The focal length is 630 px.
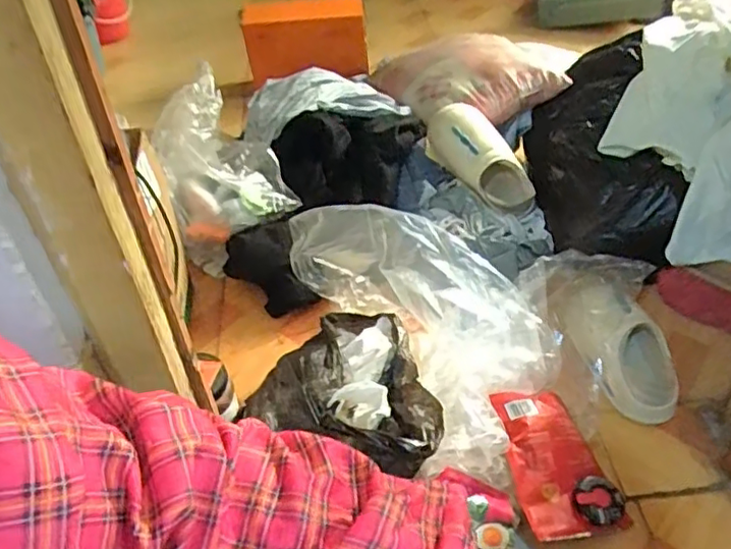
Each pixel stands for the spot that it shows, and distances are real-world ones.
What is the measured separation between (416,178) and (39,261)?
82.2 cm

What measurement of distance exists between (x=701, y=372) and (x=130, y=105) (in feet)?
5.333

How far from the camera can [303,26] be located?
1.497m

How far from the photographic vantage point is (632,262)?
106.0cm

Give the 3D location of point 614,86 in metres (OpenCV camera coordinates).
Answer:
(0.461, -0.349, 1.155)

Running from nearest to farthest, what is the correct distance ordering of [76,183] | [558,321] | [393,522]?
[393,522] → [76,183] → [558,321]

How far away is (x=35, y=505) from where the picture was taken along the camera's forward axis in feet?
0.688

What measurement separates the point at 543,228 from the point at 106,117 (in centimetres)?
90.5

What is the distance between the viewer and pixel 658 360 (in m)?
0.965

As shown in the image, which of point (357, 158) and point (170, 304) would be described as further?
point (357, 158)

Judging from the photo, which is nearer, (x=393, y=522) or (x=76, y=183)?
(x=393, y=522)

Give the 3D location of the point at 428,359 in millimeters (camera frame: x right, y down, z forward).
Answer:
(99, 133, 983)

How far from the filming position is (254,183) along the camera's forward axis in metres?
1.183

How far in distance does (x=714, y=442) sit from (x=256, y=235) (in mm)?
847

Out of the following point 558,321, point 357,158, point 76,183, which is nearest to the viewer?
point 76,183

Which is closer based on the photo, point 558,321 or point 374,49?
point 558,321

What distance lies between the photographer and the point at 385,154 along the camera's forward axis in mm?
1194

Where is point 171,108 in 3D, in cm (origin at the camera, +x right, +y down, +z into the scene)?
(-31.4, -26.9, 104.2)

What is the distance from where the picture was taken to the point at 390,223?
0.998m

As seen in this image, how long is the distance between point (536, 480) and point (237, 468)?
66.1 cm

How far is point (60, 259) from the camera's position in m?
0.543

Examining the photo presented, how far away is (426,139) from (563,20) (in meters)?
0.948

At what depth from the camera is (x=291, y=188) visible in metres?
1.218
